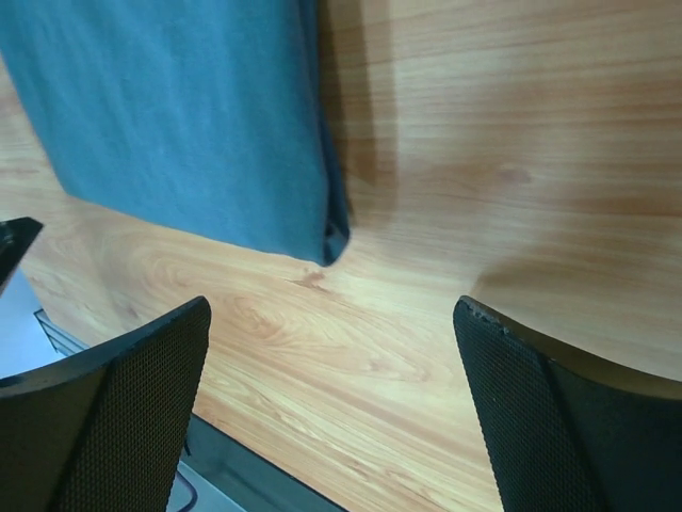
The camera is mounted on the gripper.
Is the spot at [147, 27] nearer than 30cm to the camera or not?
yes
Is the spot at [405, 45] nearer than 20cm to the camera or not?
yes
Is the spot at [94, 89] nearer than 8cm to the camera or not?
no
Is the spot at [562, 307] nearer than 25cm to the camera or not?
yes
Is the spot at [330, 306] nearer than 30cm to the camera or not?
yes
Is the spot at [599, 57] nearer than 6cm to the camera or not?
no
